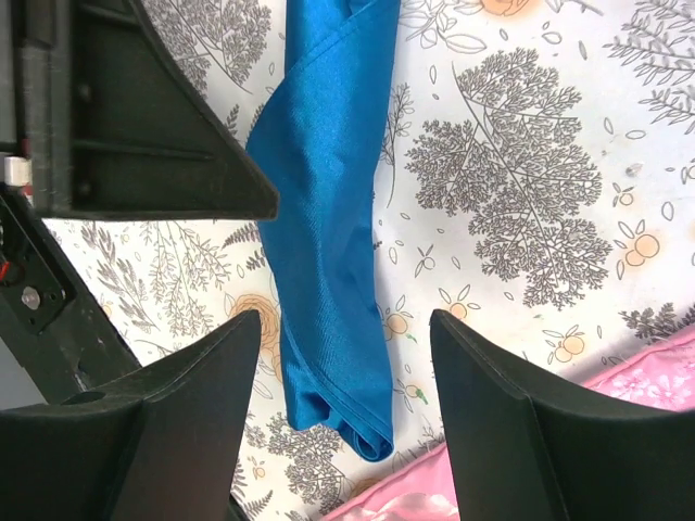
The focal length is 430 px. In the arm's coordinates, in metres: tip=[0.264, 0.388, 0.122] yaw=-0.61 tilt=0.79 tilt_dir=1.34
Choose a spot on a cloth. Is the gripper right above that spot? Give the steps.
Cloth: at (329, 100)
Where the gripper would land: (409, 272)
Offset right in the image ~ -0.029 m
Offset up in the image ~ 0.086 m
Image right, in the arm's axes = (cos(yaw), sin(yaw)) = (cos(-0.61), sin(-0.61)) = (0.820, -0.573)
Image up, in the arm's axes = (-sin(yaw), cos(yaw)) = (0.573, 0.820)
Move = offset right * image right + offset up * image up = -0.029 * (0.820, -0.573) + 0.086 * (0.573, 0.820) = (0.025, 0.087) m
Goal = tip + move = (0.264, 0.388) + (0.025, 0.087) = (0.289, 0.475) m
Distance to move = sqrt(0.025**2 + 0.087**2) = 0.091 m
Lined up (within 0.02 m)? 0.091 >= 0.02, so no
